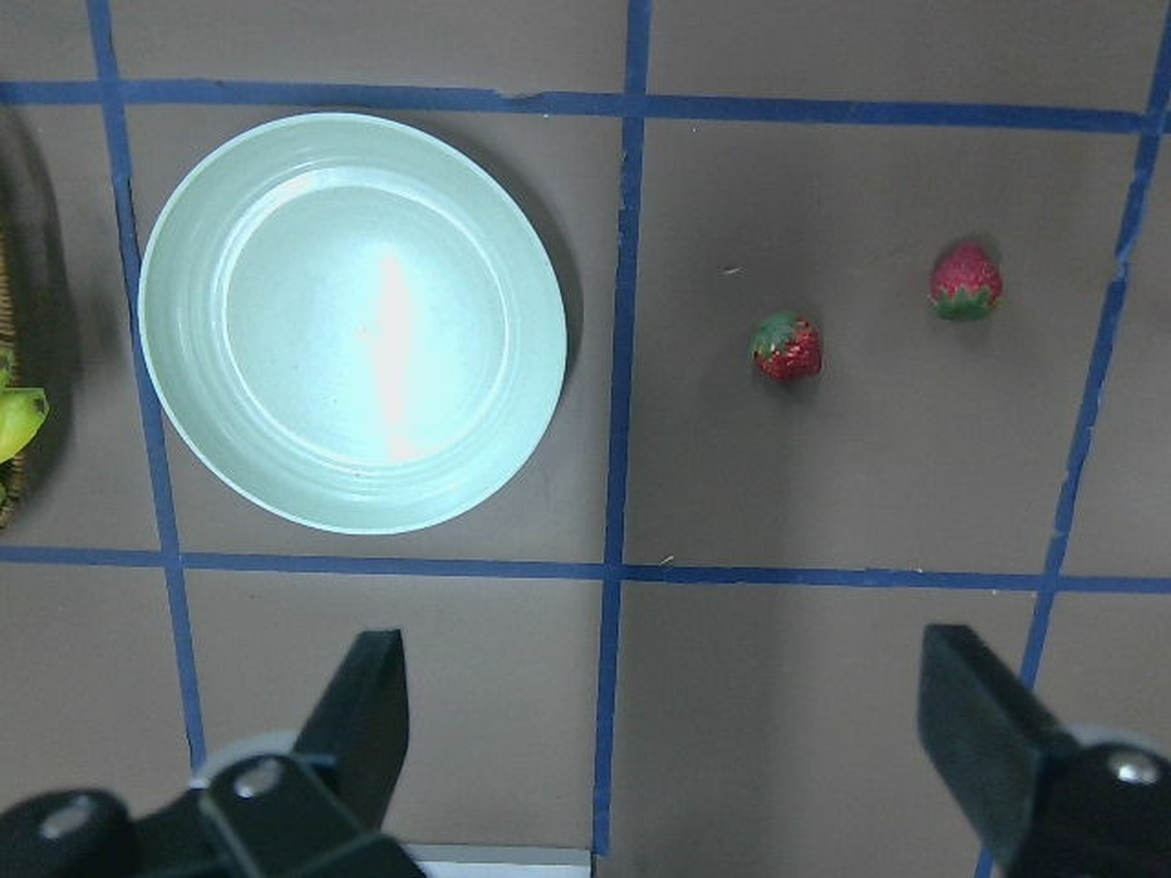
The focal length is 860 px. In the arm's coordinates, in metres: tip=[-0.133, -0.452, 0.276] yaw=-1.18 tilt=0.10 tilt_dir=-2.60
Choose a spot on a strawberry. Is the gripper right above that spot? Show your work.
Strawberry: pixel (787, 342)
Going straight down, the gripper lands at: (626, 346)
Error right in the picture ~ 0.075 m
Error up in the picture ~ 0.005 m
Picture right, in the arm's axes = (cos(yaw), sin(yaw)) = (cos(-1.18), sin(-1.18)) = (0.381, -0.925)
Picture up, in the arm's axes = (-sin(yaw), cos(yaw)) = (0.925, 0.381)
Move = error right * picture right + error up * picture up = 0.075 * (0.381, -0.925) + 0.005 * (0.925, 0.381) = (0.033, -0.067) m
Target = tip + move = (-0.133, -0.452) + (0.033, -0.067) = (-0.100, -0.519) m
Distance to move = sqrt(0.033**2 + (-0.067)**2) = 0.075 m
Lined up (within 0.02 m)? 0.075 >= 0.02, so no
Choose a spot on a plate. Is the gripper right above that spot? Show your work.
Plate: pixel (352, 315)
Going straight down, the gripper lands at: (626, 346)
Error right in the picture ~ -0.134 m
Error up in the picture ~ 0.019 m
Picture right, in the arm's axes = (cos(yaw), sin(yaw)) = (cos(-1.18), sin(-1.18)) = (0.381, -0.925)
Picture up, in the arm's axes = (-sin(yaw), cos(yaw)) = (0.925, 0.381)
Move = error right * picture right + error up * picture up = -0.134 * (0.381, -0.925) + 0.019 * (0.925, 0.381) = (-0.033, 0.131) m
Target = tip + move = (-0.133, -0.452) + (-0.033, 0.131) = (-0.166, -0.321) m
Distance to move = sqrt((-0.033)**2 + 0.131**2) = 0.135 m
Lined up (within 0.02 m)? 0.135 >= 0.02, so no
